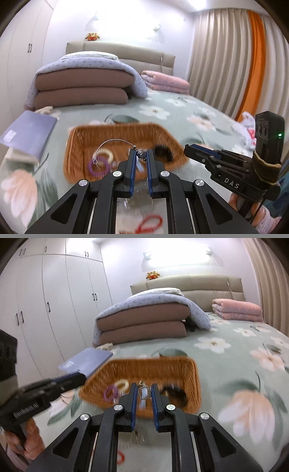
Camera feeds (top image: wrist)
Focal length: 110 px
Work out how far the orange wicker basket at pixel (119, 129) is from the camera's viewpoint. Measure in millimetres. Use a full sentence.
From where the picture was taken, the orange wicker basket at pixel (119, 129) is about 332 mm away.
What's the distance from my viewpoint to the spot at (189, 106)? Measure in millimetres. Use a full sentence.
The distance from the camera to the spot at (189, 106) is 941 mm.
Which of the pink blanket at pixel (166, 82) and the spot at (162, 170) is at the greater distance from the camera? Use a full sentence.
Of the pink blanket at pixel (166, 82) and the spot at (162, 170), the more remote from the camera is the pink blanket at pixel (166, 82).
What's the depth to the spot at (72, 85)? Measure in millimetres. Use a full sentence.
The range from the camera to the spot at (72, 85) is 505 mm.
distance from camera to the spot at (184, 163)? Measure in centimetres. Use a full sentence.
The range from the camera to the spot at (184, 163) is 23.7 cm.
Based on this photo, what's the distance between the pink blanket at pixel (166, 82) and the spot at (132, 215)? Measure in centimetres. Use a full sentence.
The distance separating the pink blanket at pixel (166, 82) and the spot at (132, 215) is roughly 138.2 cm.
